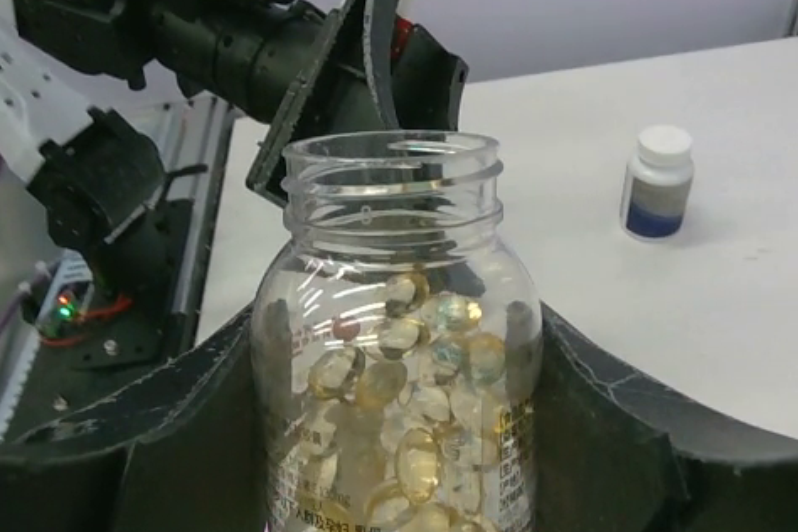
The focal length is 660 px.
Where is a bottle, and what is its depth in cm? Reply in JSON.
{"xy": [398, 327], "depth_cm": 9.8}
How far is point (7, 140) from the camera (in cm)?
44.6
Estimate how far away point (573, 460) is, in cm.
9.6
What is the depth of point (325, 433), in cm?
9.9
